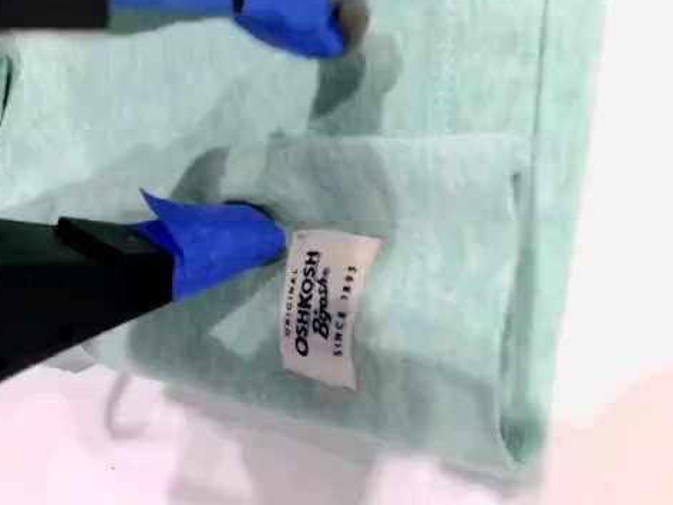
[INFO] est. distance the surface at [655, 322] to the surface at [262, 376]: 3 in
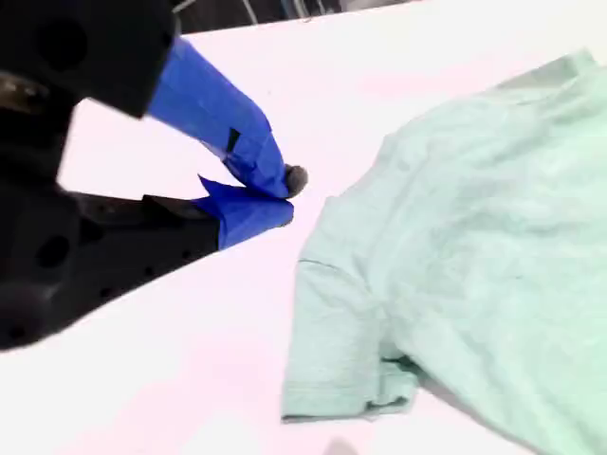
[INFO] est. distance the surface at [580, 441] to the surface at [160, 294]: 9 in
